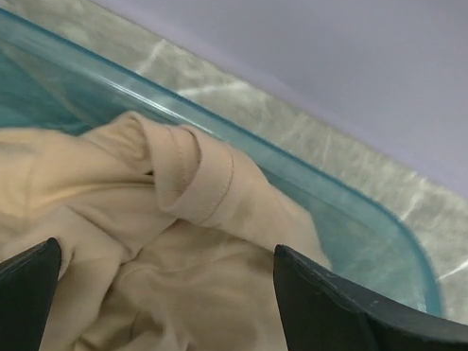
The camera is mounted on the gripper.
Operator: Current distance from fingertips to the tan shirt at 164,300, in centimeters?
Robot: 4.2 cm.
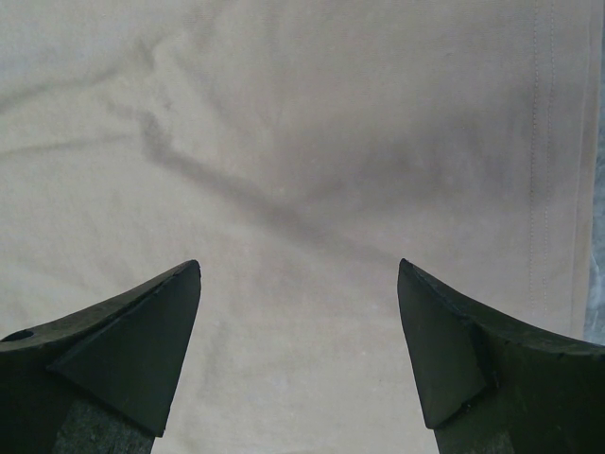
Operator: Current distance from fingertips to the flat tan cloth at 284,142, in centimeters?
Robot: 7.0 cm.
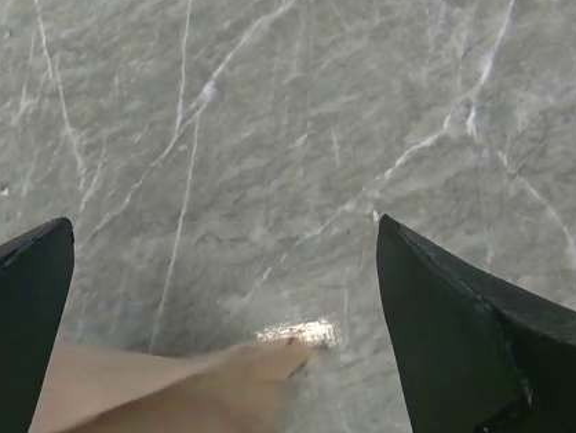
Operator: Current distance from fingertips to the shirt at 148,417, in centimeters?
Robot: 25.3 cm.
